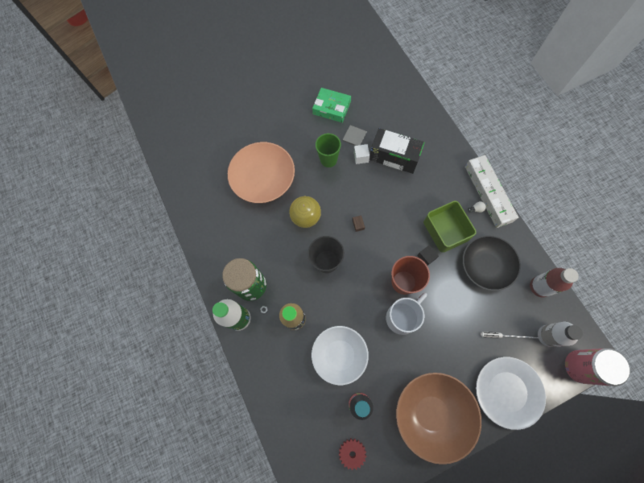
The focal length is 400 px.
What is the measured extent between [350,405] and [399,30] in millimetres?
2113

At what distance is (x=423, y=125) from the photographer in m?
1.112

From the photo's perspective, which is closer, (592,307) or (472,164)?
(472,164)

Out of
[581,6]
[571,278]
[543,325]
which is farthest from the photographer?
[581,6]

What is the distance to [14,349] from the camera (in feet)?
5.837

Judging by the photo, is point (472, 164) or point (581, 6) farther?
point (581, 6)

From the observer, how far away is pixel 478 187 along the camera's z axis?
3.395 feet

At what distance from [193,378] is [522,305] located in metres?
1.362

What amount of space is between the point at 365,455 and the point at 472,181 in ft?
2.373

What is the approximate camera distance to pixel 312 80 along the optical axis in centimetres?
117.0

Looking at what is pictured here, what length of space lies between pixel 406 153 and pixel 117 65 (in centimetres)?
92.2

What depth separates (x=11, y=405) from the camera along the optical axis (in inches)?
67.29

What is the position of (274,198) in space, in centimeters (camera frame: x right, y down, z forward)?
(-12.4, -11.2, 102.4)

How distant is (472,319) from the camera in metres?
0.951

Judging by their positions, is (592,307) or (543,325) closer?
(543,325)

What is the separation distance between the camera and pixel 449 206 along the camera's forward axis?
3.311ft

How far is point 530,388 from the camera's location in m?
0.894

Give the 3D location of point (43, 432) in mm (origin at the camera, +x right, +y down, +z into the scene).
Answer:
(-1176, 808, 1672)

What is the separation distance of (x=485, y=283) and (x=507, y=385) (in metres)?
0.236

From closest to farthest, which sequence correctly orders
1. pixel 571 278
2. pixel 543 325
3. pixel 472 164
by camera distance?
1. pixel 571 278
2. pixel 543 325
3. pixel 472 164

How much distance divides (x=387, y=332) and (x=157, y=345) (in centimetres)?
123.1

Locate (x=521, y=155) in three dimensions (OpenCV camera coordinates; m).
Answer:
(0.994, -0.428, 1.973)

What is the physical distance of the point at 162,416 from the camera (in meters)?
1.674
